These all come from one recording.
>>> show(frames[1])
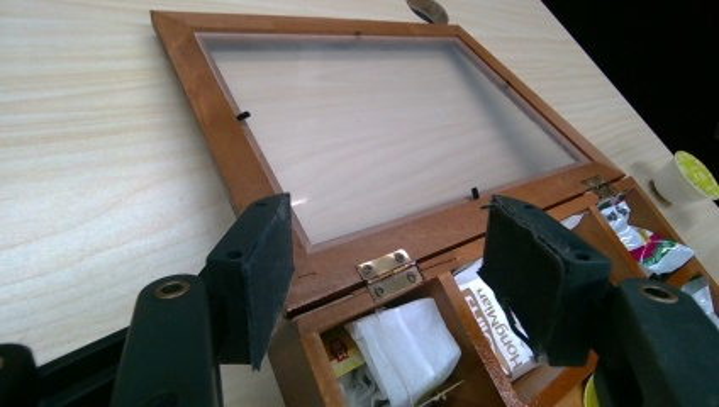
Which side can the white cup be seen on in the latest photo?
right
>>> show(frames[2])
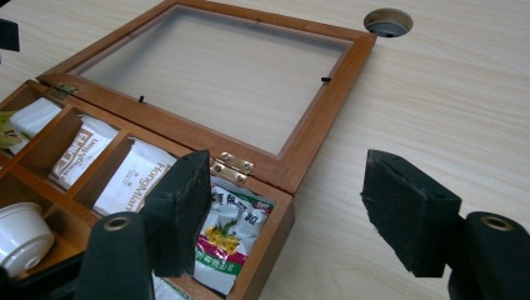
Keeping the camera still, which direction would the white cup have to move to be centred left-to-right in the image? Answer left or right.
right
